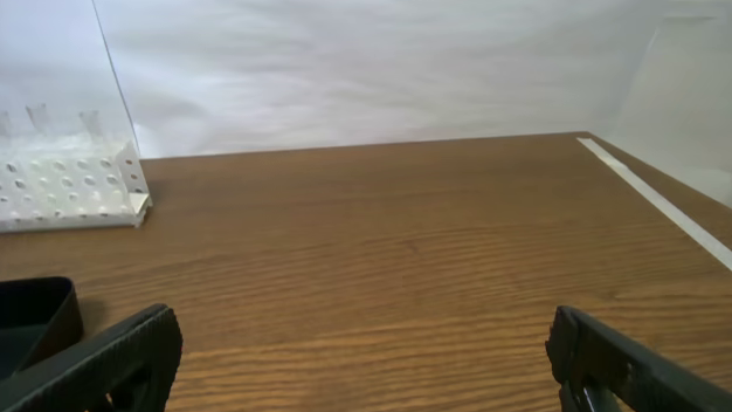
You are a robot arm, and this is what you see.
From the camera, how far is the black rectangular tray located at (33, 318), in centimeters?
~30.7 centimeters
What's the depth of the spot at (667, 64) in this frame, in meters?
~0.633 meters
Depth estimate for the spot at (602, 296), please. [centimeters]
~35.3 centimeters
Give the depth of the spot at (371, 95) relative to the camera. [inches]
~23.7 inches
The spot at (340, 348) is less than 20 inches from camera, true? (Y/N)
Y
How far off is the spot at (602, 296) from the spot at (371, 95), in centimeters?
~41.6 centimeters
